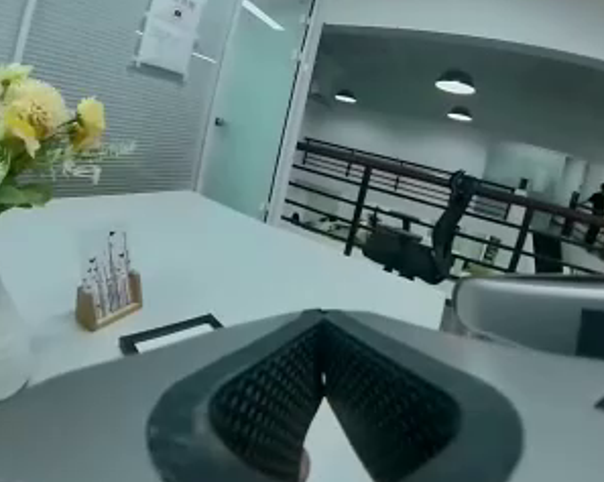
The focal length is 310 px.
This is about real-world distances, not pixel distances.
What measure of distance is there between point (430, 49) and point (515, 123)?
193.1 cm

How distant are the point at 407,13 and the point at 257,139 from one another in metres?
1.769

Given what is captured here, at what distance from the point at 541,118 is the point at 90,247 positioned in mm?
5825

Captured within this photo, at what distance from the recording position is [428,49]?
4074mm

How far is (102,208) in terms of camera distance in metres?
0.816

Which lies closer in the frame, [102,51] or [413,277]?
[102,51]

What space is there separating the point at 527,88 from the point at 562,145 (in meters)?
1.122

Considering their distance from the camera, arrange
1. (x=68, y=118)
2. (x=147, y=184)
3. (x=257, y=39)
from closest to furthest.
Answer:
(x=68, y=118) → (x=147, y=184) → (x=257, y=39)

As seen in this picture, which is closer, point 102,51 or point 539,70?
point 102,51

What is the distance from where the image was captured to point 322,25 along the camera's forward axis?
2.405 metres

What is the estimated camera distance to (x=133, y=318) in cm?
46.1

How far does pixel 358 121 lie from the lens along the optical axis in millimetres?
5443

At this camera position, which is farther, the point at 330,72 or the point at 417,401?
the point at 330,72

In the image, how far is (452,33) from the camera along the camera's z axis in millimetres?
1901

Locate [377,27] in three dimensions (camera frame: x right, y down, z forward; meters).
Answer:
(0.672, -1.875, 2.223)

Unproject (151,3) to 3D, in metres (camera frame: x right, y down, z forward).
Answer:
(-0.776, -1.116, 1.123)

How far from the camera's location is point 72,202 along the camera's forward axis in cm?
79.3

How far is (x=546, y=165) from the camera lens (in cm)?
448.2

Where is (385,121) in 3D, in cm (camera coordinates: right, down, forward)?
(156.5, -219.4, 524.7)

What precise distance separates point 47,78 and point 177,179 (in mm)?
928

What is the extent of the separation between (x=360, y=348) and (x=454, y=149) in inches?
225.11

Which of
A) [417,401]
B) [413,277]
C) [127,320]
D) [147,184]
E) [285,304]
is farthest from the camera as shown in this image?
[413,277]

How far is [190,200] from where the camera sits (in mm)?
1090
